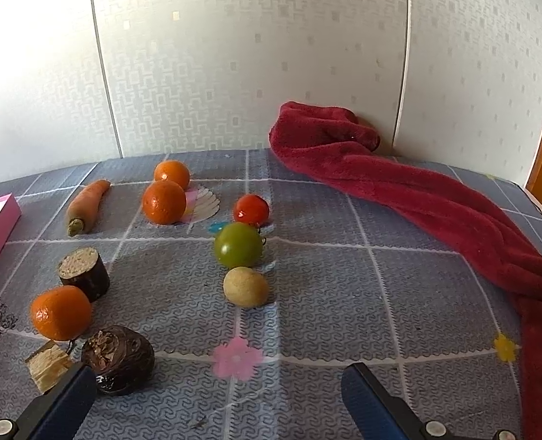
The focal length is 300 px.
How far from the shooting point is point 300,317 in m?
0.183

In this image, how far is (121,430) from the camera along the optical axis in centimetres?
11.1

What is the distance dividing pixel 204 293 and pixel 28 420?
149 millimetres

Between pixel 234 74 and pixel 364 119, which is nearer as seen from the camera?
pixel 234 74

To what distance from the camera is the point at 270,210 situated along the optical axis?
0.912 ft

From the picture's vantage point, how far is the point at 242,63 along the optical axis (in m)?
0.338

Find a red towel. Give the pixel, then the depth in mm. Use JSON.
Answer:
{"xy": [468, 238], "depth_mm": 235}

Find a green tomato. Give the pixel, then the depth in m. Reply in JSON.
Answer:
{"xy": [238, 245], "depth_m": 0.201}

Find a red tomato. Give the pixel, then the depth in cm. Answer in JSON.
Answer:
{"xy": [251, 209], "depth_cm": 24.6}

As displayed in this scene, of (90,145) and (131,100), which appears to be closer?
(131,100)

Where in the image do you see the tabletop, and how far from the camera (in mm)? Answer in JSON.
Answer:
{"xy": [322, 306], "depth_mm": 193}

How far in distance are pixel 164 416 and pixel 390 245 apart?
0.219 metres

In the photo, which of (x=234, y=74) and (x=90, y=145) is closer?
(x=234, y=74)

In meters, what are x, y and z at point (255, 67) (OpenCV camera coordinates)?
(-0.012, -0.193, 0.343)

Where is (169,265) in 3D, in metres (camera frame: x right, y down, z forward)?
(-0.076, 0.034, 0.213)

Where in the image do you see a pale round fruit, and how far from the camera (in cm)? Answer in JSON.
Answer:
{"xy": [245, 286], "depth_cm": 17.7}

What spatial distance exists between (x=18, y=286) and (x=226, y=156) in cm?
28.0

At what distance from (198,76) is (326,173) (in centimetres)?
20.1

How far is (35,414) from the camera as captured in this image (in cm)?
5.0

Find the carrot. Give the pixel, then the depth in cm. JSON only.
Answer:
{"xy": [88, 206], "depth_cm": 23.9}

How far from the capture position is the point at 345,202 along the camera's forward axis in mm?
300

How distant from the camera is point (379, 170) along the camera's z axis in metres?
0.274

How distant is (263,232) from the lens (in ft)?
0.823
